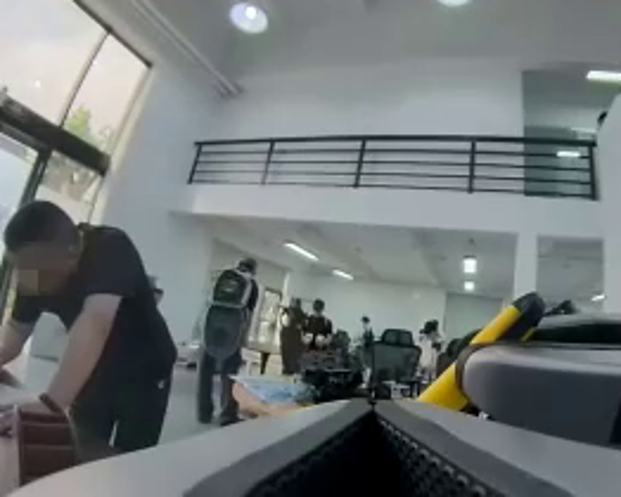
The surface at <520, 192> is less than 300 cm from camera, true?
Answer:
no
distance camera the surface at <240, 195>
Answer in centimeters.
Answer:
I'd say 495.8 cm.
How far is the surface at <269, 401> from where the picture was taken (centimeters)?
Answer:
132.9 cm or so.
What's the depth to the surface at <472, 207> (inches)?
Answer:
I'd estimate 142.5 in.
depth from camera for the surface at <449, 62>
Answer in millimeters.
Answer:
Its depth is about 4240 mm.
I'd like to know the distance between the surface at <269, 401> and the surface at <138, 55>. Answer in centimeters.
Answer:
I get 541.1 cm.
